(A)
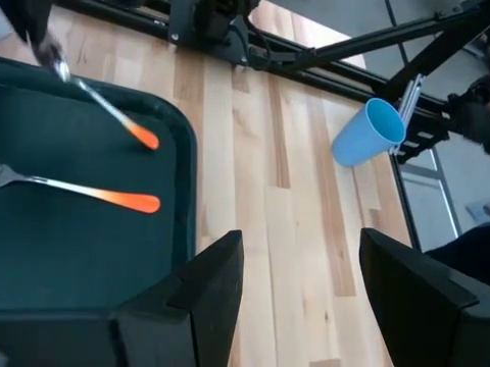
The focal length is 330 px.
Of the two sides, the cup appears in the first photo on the right.
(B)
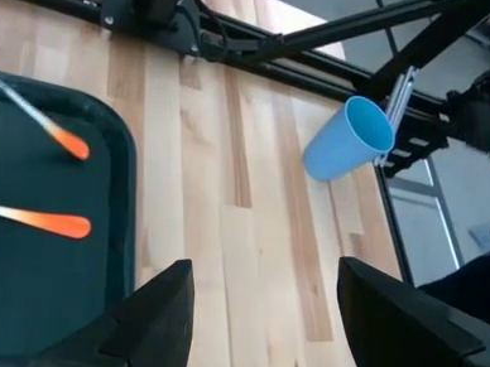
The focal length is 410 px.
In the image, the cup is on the right.
